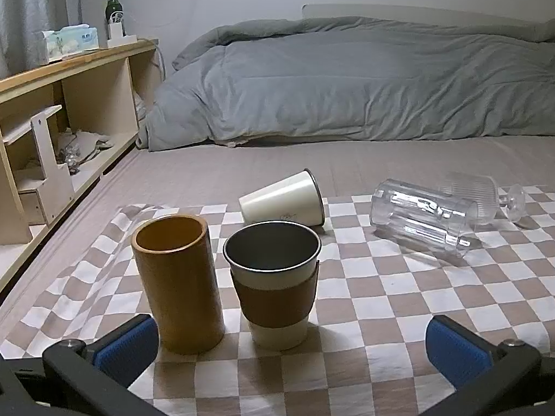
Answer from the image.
**Please work out how wide the wooden cup near (161, 237) is.**
~6.5 centimeters

**Out of the grey duvet and the wooden cup near (161, 237), which one is the farther away?**
the grey duvet

**real length of the wooden cup near (161, 237)?**
~13.6 centimeters

**Work out how far the bottle near (113, 6) is from the camera's viewpoint.**
~129.9 centimeters

**From where this photo was taken, how far away is the checkered cloth?**
~42.9 centimeters

